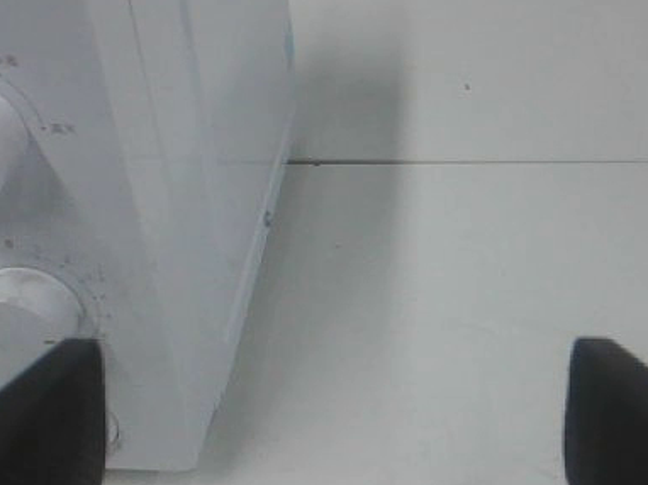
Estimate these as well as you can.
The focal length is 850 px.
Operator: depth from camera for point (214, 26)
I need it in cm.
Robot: 35.6 cm.
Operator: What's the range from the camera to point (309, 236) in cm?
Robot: 50.4 cm.
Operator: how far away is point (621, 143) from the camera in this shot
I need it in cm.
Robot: 55.4 cm.
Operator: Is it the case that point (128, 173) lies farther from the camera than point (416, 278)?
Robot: No.
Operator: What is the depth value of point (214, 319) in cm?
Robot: 37.7 cm.
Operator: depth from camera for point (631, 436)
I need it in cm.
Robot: 10.1 cm.
